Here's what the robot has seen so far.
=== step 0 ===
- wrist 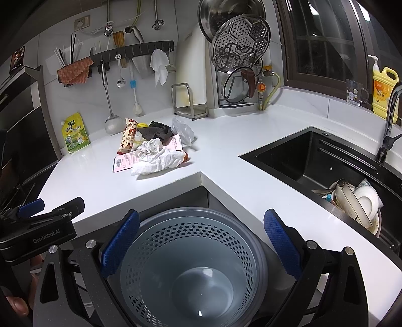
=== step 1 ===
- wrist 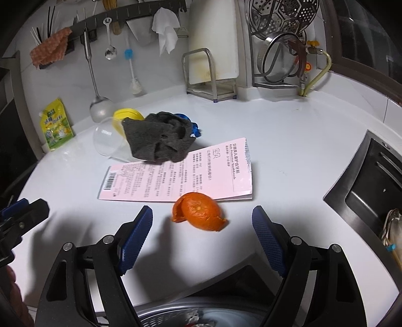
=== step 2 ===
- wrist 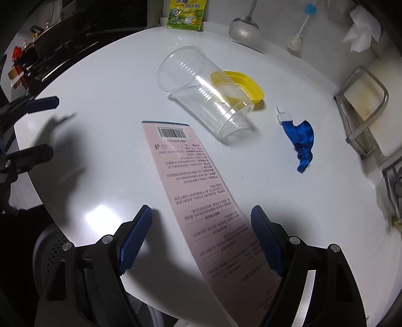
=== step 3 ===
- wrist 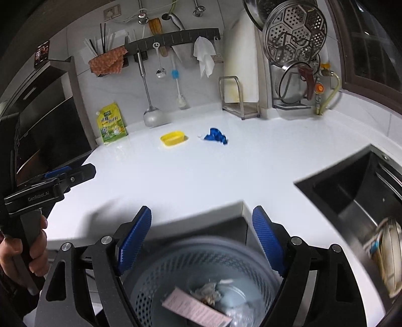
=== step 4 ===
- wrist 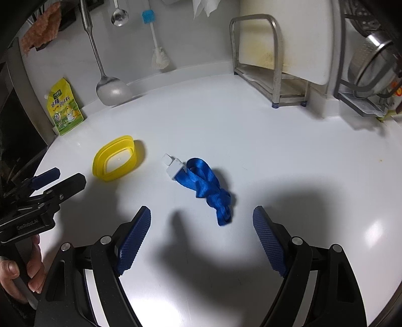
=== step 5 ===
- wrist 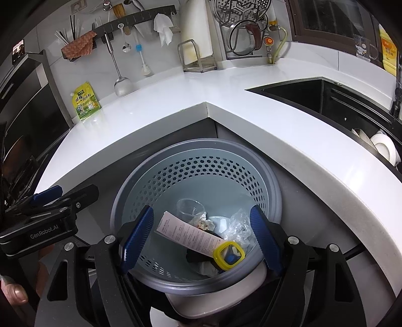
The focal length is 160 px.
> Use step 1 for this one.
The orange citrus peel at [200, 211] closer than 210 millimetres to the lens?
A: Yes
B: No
A
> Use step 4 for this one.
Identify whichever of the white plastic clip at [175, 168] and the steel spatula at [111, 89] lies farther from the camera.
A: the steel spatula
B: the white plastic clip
A
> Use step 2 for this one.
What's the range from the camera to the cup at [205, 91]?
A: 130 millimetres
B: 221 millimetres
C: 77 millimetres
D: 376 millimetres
A
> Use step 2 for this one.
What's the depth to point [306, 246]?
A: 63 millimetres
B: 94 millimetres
A
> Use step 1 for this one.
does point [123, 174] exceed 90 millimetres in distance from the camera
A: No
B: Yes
B
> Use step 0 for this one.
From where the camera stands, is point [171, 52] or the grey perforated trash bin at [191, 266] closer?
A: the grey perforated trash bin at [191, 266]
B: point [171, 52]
A
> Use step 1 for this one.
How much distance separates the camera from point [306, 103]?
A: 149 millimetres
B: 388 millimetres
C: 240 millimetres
B
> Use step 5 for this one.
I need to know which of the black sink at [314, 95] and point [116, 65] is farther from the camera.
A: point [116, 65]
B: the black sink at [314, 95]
A
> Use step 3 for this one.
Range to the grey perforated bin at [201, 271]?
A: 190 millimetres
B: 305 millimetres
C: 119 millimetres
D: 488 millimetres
B
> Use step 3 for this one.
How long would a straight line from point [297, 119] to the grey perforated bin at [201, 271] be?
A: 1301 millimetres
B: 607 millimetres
B
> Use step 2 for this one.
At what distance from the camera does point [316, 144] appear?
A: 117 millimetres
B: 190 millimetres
B
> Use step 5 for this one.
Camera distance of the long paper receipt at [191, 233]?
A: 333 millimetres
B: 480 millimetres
A
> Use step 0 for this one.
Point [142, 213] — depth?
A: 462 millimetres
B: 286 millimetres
B
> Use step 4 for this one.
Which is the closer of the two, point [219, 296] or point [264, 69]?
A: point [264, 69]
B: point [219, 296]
B
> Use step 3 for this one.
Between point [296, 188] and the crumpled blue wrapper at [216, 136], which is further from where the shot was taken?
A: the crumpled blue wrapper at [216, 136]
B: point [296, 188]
A
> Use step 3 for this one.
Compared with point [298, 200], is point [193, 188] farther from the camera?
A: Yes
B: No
A
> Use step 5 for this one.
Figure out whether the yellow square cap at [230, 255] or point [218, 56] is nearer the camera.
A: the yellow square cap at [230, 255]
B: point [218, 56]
A
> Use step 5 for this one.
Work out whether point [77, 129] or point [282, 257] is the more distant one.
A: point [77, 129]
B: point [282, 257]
A
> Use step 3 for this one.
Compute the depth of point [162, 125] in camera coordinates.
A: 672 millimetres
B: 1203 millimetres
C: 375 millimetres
A
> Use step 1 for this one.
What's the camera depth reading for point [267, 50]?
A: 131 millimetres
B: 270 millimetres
B
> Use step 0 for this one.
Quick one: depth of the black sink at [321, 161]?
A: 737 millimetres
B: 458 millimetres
B
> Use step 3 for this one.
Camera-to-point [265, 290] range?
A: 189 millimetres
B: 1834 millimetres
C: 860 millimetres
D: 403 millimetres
A
